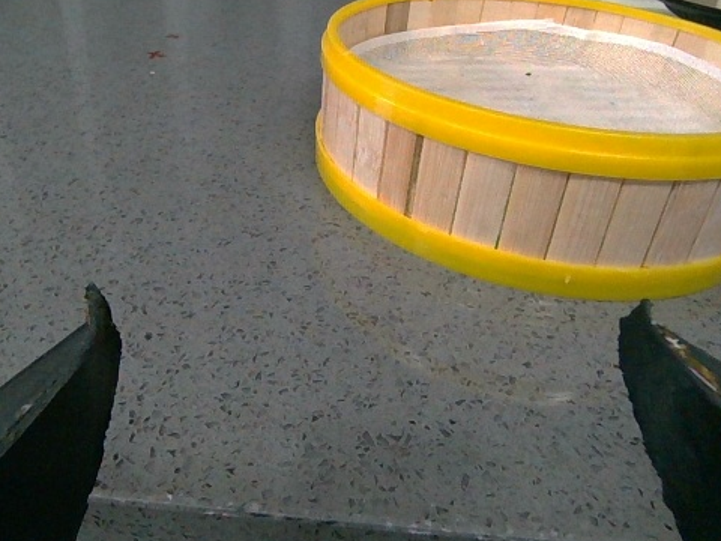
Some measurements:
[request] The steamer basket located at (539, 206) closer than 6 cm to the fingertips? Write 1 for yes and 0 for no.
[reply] 0
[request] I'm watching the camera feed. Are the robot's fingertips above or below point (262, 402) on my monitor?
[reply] above
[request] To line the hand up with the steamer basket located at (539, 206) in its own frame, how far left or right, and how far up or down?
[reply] right by 7.3 cm / down by 3.6 cm
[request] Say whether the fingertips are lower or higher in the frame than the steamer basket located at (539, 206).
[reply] lower
